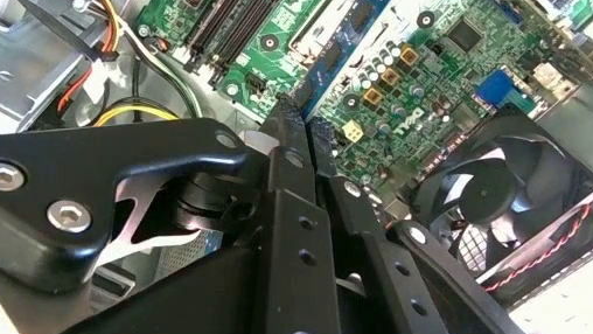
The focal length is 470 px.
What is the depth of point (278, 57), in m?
0.322
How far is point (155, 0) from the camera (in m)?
0.300
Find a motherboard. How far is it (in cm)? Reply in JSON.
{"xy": [413, 9], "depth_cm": 30.5}
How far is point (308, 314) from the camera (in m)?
0.070
